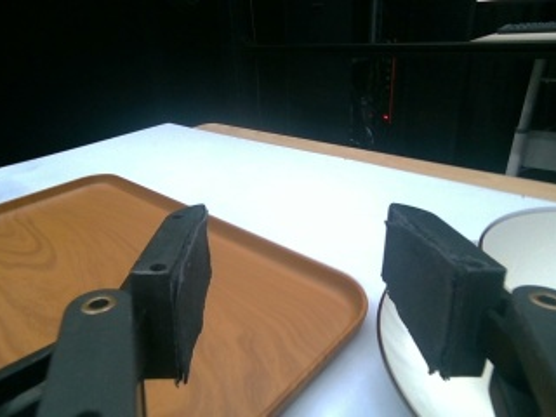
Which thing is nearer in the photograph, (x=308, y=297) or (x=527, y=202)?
(x=308, y=297)

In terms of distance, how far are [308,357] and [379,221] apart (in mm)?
171

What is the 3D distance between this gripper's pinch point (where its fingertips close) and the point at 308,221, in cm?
23.8

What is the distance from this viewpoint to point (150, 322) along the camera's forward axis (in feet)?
0.23

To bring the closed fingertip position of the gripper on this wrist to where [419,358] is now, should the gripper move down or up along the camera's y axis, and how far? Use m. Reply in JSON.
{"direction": "down", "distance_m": 0.069}

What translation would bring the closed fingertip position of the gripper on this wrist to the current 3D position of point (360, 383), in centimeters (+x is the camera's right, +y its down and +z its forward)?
(3.8, 8.3, 8.2)

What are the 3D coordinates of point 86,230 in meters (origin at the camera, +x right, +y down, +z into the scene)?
(-0.181, 0.021, 0.349)

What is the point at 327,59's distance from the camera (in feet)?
4.94

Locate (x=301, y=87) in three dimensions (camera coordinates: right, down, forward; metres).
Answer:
(0.096, -0.502, 1.576)

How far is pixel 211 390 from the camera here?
0.617 ft

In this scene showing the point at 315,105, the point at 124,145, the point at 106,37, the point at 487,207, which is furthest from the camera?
the point at 315,105

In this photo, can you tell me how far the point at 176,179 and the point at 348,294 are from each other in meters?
0.29

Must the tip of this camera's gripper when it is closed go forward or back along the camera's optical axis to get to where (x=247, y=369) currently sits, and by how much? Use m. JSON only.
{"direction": "forward", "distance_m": 0.086}

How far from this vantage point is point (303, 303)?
245 mm

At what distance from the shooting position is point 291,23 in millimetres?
1457

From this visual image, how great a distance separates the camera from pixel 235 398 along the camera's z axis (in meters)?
0.18

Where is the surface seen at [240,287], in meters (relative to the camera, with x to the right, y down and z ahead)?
(-0.026, 0.055, 0.262)

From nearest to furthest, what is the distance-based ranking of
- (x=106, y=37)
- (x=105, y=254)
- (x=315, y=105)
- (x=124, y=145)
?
(x=105, y=254) → (x=124, y=145) → (x=106, y=37) → (x=315, y=105)

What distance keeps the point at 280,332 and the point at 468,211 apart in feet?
0.75

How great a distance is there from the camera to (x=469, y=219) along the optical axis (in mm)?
339

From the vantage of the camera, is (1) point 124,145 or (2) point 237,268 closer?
(2) point 237,268

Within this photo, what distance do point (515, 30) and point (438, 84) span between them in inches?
15.05

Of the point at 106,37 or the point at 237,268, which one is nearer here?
the point at 237,268

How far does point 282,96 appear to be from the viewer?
5.248ft

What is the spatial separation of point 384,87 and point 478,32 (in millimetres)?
591

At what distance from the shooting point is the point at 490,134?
5.515ft

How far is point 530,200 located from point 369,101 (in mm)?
1697
